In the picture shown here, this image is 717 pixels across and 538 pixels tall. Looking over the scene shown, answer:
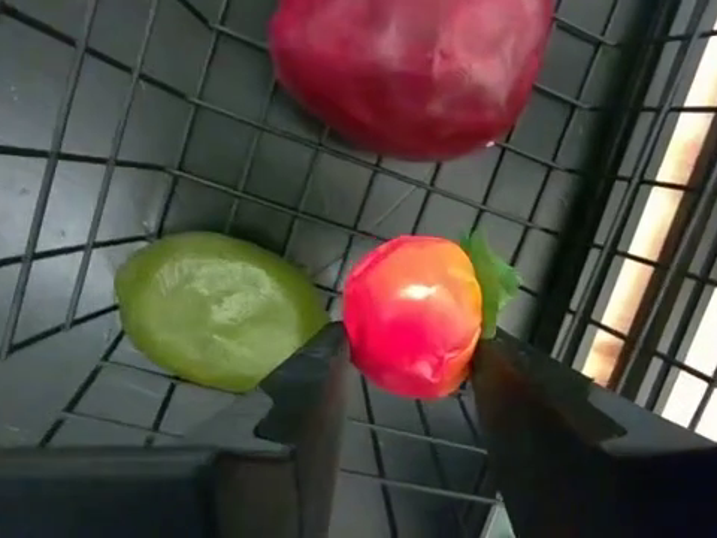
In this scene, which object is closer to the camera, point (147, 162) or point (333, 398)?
point (333, 398)

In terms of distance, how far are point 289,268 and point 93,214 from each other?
0.09 m

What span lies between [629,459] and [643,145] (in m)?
0.18

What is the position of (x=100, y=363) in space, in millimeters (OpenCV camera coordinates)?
(-109, 40, 210)

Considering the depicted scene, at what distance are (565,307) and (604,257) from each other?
29mm

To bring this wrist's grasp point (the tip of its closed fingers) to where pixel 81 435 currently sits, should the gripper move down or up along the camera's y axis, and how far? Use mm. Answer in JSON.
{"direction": "down", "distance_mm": 54}

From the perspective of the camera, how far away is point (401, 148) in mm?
162

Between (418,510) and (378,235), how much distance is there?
0.14 m

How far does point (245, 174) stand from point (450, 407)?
0.479ft

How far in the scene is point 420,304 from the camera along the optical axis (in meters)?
0.10

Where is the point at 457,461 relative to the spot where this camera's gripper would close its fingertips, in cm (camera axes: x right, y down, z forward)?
(3.6, 7.9, 13.7)

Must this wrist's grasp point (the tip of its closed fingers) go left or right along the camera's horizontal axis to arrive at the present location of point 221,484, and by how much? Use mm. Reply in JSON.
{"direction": "left", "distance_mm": 25}

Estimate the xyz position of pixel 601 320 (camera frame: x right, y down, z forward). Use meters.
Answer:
(0.116, 0.025, 0.228)

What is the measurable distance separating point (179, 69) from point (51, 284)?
0.10 m

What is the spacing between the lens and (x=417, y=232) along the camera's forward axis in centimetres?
21.9

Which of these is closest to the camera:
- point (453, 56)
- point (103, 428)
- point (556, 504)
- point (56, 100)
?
point (556, 504)

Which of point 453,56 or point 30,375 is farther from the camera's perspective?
point 30,375

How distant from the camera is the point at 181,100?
0.638ft

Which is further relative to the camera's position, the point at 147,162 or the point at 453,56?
the point at 147,162

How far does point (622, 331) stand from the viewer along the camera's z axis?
0.766 feet

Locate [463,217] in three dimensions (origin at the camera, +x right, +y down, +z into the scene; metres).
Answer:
(0.048, -0.023, 0.220)

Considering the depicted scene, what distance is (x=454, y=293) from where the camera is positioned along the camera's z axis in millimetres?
96

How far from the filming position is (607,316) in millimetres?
231

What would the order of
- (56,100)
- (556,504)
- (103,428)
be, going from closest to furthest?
1. (556,504)
2. (56,100)
3. (103,428)

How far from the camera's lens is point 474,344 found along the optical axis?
9.9 cm

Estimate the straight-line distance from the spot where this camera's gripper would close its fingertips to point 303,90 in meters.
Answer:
0.09

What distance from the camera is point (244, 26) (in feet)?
0.63
